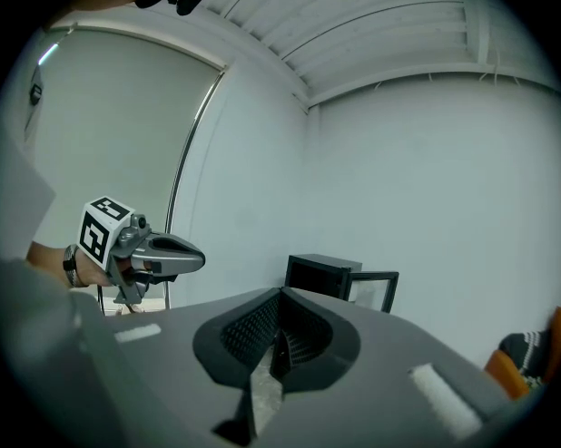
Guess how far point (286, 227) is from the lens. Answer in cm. The distance from the camera to point (286, 227) comes out to 120.6 cm.
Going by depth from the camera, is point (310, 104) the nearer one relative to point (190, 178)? No
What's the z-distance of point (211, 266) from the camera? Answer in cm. In camera coordinates, point (211, 266) has a depth of 78.9 cm.
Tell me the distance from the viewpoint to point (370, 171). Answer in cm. The distance between the lens and point (370, 171) is 91.9 cm.
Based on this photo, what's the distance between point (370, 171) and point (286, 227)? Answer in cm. In the real scene, point (370, 171) and point (286, 227) are separated by 83.6 cm, point to point.
